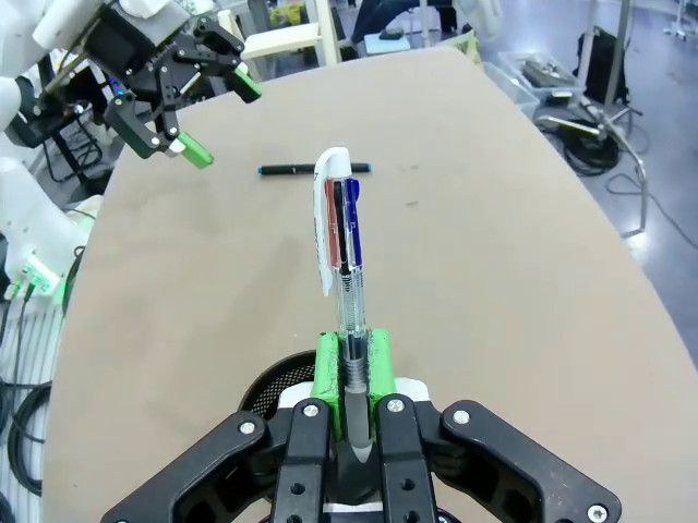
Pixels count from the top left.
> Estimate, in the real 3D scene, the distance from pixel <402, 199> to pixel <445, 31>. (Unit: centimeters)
I get 245.8 centimeters.
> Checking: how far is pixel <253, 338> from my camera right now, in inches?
Looks like 12.5 inches.
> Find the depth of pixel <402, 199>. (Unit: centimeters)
About 38.5 centimeters from the camera.
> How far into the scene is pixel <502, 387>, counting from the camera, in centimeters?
26.1 centimeters, roughly.
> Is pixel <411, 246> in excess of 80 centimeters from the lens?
No.
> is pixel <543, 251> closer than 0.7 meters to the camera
Yes.
